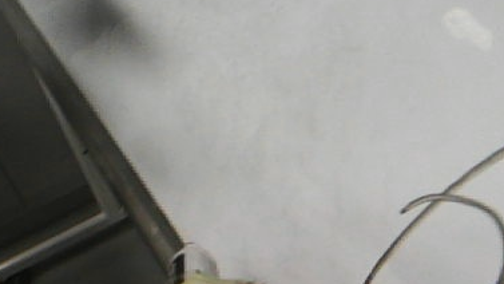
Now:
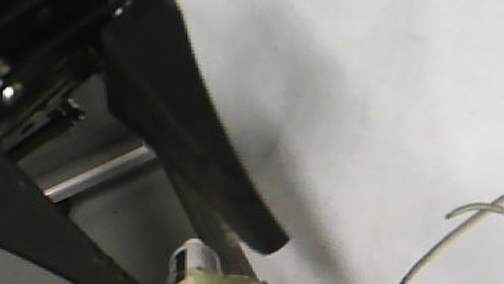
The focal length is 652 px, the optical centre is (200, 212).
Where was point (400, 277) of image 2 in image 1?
[363, 278]
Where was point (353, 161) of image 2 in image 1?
[307, 168]
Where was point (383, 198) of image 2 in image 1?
[339, 201]
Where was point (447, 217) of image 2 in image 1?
[402, 212]
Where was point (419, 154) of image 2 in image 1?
[370, 154]
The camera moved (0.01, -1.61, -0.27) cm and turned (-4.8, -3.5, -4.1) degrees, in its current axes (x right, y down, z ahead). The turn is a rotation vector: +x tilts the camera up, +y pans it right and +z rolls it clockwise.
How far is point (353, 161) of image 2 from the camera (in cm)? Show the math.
In image 1: (307, 168)
Lens distortion: small
Without the rotation = (307, 168) rotated by (4.8, 3.5, 4.1) degrees = (354, 121)
Parallax in y = 121 - 161 = -40 px
Pixels from centre = 121 - 212 = -91 px
Depth = (focal length · move down - pixels from centre · move ahead) / parallax = (652 · (-1.61) - (-91) · (-0.27)) / (-40) = (-1049.72 - 24.57) / (-40) = -1074.29 / (-40) = 26.9 cm
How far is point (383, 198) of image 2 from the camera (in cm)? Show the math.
In image 1: (339, 201)
Lens distortion: small
Without the rotation = (339, 201) rotated by (4.8, 3.5, 4.1) degrees = (384, 157)
Parallax in y = 157 - 198 = -41 px
Pixels from centre = 157 - 212 = -55 px
Depth = (focal length · move down - pixels from centre · move ahead) / parallax = (652 · (-1.61) - (-55) · (-0.27)) / (-41) = (-1049.72 - 14.85) / (-41) = -1064.57 / (-41) = 26.0 cm
